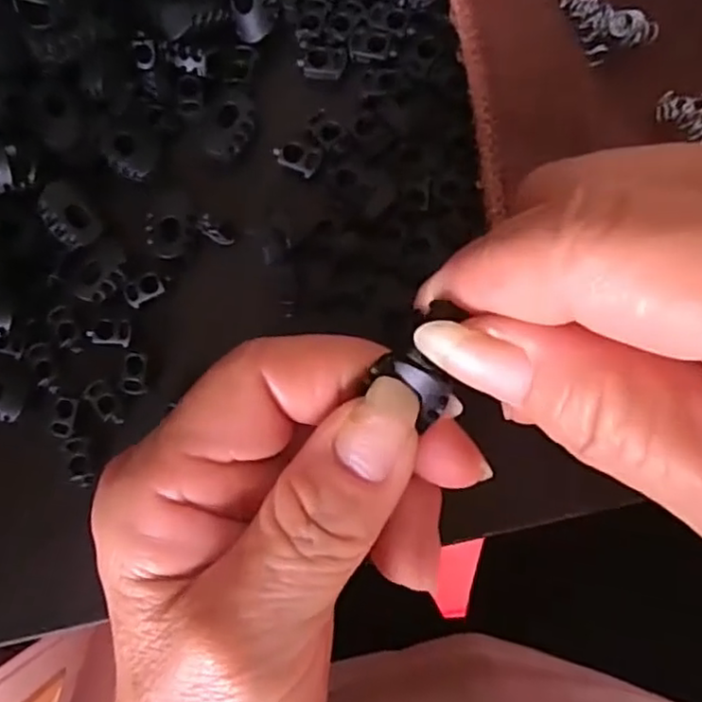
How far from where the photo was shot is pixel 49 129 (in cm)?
19.5

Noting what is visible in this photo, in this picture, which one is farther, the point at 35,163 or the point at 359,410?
the point at 35,163

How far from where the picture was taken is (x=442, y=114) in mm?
205

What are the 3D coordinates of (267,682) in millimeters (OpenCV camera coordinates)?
(-17, 63, 126)

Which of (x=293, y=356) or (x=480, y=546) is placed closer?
(x=293, y=356)

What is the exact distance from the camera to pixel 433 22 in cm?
20.7

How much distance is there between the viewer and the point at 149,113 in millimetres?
207

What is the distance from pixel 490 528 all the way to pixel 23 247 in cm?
16.6

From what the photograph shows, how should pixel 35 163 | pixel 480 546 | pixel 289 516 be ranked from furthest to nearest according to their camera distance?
pixel 480 546 → pixel 35 163 → pixel 289 516

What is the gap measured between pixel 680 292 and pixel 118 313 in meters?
0.16

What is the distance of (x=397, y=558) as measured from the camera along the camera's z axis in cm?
15.9

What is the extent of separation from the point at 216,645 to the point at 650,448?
8.5 centimetres

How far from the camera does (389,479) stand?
0.14 meters

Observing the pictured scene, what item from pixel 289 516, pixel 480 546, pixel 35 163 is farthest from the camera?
pixel 480 546

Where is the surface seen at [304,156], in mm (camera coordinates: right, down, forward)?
(-16, -61, 207)

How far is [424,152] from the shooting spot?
0.670ft

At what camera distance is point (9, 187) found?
191 millimetres

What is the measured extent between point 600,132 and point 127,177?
0.14m

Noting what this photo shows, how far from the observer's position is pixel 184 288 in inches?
8.13

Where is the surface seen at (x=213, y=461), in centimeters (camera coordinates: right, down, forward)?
(-3.0, 2.3, 13.8)

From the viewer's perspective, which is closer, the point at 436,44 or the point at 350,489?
the point at 350,489

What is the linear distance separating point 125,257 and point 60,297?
0.084 feet
